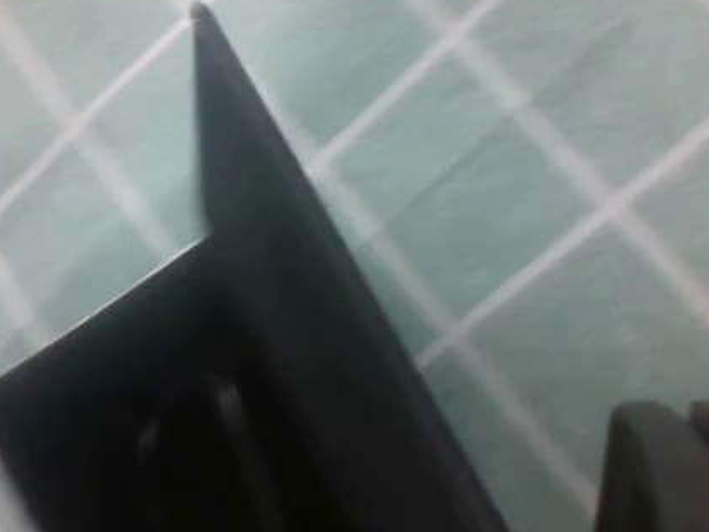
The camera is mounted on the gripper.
The distance between the lens and point (619,291) is 21.2cm.
The segment joining point (619,291) and point (516,458) has a length of 4.0cm.
Point (158,118) appears at a camera distance of 25.2cm.
The segment joining point (36,510) and point (526,361) has a length of 10.5cm.
Of the two, point (79,106) and point (526,361), the farther is point (79,106).
